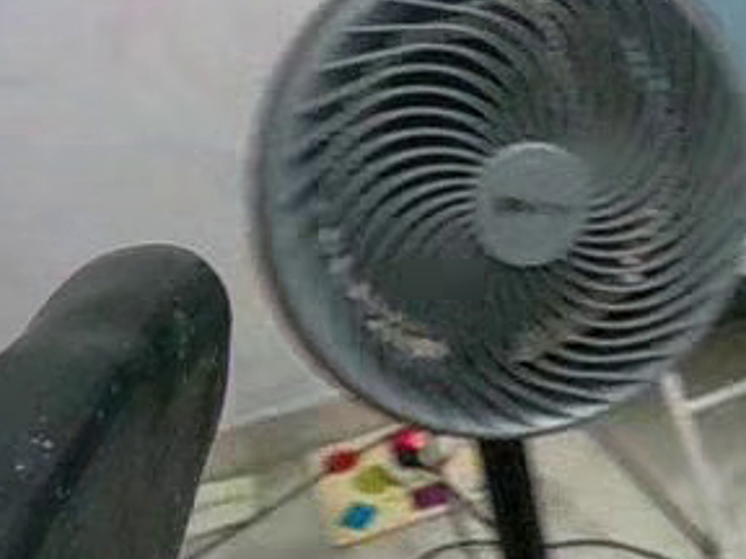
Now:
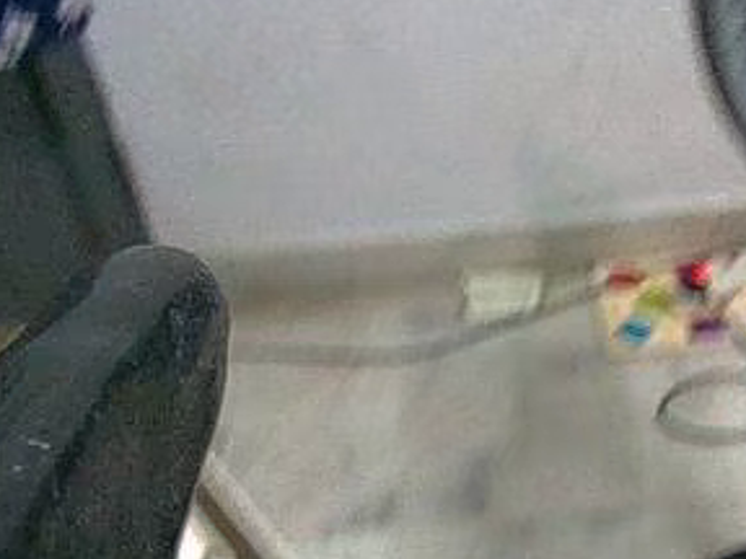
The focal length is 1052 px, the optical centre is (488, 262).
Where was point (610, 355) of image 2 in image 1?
[336, 546]
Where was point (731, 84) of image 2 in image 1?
[315, 332]
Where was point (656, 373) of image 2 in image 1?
[386, 554]
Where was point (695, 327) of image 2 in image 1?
[417, 495]
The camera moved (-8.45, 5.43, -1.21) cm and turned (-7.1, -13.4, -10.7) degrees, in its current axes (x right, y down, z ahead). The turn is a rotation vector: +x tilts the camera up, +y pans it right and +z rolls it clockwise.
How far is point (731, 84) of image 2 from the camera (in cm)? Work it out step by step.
Same point in image 1: (315, 332)
Lens distortion: small
Corrected for the turn = (315, 332) rotated by (7.1, 13.4, 10.7) degrees = (564, 191)
Disparity in x = 564 - 731 = -167 px
Pixels from centre = 564 - 488 = 76 px
Depth = (focal length * move right - pixels from centre * move ahead) / disparity = (1052 * (-8.45) - 76 * (-1.21)) / (-167) = (-8889.4 - (-91.96)) / (-167) = -8797.44 / (-167) = 52.7 cm
